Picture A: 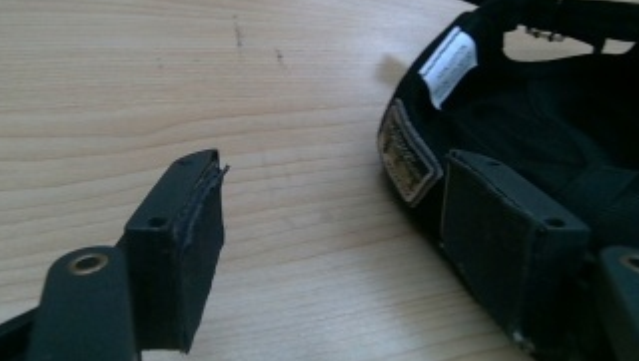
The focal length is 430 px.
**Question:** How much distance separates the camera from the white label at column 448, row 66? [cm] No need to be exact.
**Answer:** About 16cm.

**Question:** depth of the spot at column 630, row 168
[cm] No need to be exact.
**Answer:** About 21cm.

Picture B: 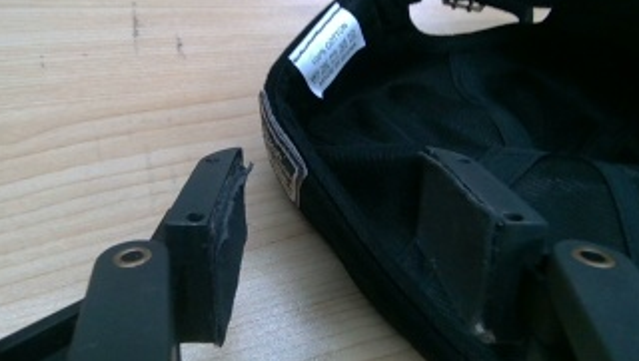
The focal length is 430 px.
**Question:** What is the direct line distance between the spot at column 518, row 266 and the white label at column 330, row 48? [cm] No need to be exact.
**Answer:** About 9cm.

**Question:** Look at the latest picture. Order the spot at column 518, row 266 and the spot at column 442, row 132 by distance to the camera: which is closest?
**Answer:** The spot at column 518, row 266.

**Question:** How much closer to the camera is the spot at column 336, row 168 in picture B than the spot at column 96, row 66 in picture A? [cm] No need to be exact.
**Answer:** 6cm.

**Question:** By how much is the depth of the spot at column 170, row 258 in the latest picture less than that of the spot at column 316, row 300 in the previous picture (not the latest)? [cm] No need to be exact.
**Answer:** 9cm.

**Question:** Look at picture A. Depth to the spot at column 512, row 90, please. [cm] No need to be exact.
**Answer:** About 23cm.

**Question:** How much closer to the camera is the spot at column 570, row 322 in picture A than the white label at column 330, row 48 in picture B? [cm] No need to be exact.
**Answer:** 7cm.

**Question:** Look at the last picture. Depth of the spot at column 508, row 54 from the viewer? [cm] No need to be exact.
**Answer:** About 22cm.

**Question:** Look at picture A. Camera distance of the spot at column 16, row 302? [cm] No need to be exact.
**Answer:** About 13cm.

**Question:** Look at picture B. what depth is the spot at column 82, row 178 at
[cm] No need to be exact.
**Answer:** About 16cm.

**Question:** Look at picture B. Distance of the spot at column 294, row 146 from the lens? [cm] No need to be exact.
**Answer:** About 11cm.

